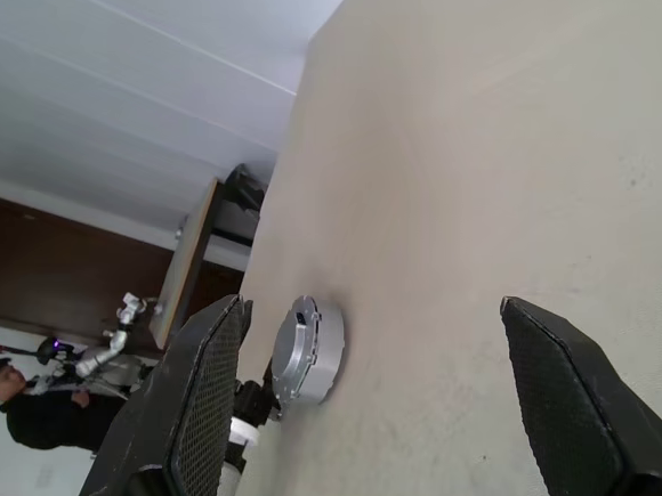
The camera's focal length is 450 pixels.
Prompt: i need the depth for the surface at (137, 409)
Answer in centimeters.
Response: 6.9 cm from the camera.

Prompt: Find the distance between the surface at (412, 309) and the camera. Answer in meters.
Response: It's 0.293 m away.

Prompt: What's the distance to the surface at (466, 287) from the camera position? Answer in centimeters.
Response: Depth: 25.2 cm.

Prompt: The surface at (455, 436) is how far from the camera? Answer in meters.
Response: It's roughly 0.222 m from the lens.

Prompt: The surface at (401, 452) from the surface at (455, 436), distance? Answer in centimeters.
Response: Around 4.7 cm, point to point.

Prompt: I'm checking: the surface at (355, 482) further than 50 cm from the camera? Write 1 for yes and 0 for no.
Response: 0

